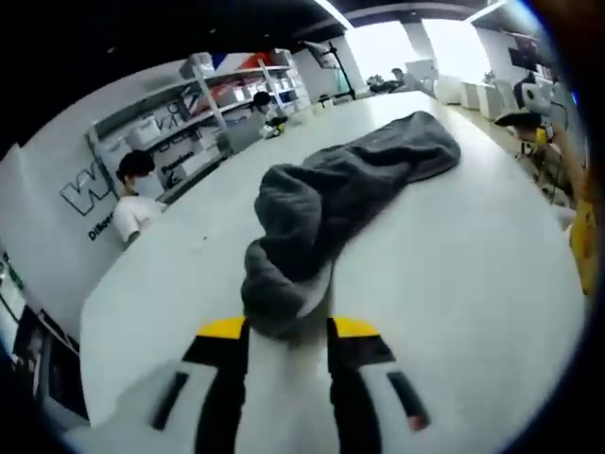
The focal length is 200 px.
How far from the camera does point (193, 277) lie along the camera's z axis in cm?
28.3

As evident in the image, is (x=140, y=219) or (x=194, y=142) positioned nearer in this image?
(x=140, y=219)

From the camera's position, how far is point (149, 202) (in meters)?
1.048

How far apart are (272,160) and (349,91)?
1.987 m

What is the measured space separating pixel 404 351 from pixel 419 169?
0.263 m

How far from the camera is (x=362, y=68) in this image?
4162 mm

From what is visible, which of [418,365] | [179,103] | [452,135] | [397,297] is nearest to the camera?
[418,365]

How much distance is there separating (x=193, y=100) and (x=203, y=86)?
88.9 centimetres

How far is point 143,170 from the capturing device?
0.968 m

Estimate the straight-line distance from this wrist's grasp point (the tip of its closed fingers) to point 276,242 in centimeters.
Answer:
7.1

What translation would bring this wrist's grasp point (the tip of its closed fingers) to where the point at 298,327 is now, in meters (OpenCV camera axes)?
(0.003, 0.039, 0.038)

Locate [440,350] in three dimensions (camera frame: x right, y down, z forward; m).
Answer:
(0.103, 0.089, 0.096)

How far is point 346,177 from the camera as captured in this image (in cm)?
23.8

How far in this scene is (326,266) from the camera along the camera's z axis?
7.49 inches

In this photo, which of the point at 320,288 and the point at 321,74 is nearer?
the point at 320,288

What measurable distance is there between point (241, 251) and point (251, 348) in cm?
15.9

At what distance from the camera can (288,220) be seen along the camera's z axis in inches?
7.72

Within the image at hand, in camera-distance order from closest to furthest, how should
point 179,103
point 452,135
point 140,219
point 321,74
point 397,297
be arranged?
point 397,297 → point 452,135 → point 140,219 → point 179,103 → point 321,74

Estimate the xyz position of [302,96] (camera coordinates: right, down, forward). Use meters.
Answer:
(0.105, -3.623, 4.679)

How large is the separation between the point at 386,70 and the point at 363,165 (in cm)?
606.9

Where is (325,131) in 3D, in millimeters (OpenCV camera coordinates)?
(112, -392, 747)

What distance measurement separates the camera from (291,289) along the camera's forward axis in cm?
14.6

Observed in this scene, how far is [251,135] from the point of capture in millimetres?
2576

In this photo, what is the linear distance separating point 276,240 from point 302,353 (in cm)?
10.3

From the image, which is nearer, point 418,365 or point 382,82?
point 418,365

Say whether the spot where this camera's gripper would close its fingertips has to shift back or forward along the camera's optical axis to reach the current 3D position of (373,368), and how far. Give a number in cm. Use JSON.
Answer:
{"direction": "back", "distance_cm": 6.2}

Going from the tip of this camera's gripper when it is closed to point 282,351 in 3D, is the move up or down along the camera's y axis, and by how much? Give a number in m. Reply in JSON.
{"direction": "down", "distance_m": 0.056}
